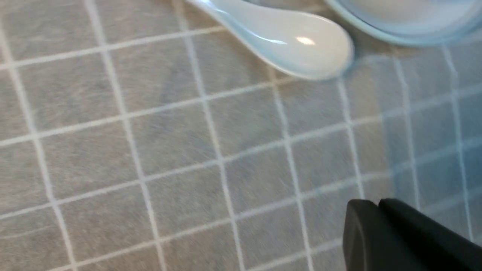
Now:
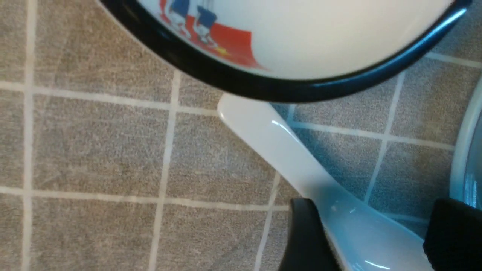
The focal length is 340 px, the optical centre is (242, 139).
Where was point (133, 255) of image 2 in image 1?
[97, 99]
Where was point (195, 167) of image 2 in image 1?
[111, 20]
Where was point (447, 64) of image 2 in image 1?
out of view
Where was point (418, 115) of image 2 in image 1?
out of view
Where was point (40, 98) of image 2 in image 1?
out of view
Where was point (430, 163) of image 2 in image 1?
out of view
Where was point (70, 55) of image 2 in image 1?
out of view
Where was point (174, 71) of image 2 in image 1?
out of view
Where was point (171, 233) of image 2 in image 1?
[117, 75]
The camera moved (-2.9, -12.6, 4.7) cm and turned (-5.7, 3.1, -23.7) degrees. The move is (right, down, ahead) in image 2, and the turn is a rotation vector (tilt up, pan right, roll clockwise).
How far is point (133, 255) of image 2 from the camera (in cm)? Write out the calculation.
In image 1: (97, 99)
Lens distortion: small
With the camera's turn undone = (97, 99) rotated by (5.7, -3.1, 23.7) degrees = (108, 2)
Parallax in y = 2 - 255 = -253 px
Pixels from centre = 2 - 139 = -137 px
Depth = (focal length * move down - pixels from centre * move ahead) / parallax = (340 * (-12.6) - (-137) * 4.7) / (-253) = (-4284 - (-643.9)) / (-253) = -3640.1 / (-253) = 14.4 cm
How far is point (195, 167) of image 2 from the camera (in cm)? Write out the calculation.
In image 1: (111, 20)
Lens distortion: small
With the camera's turn undone = (111, 20) rotated by (5.7, -3.1, 23.7) degrees = (154, -72)
Parallax in y = -72 - 167 = -239 px
Pixels from centre = -72 - 139 = -211 px
Depth = (focal length * move down - pixels from centre * move ahead) / parallax = (340 * (-12.6) - (-211) * 4.7) / (-239) = (-4284 - (-991.7)) / (-239) = -3292.3 / (-239) = 13.8 cm
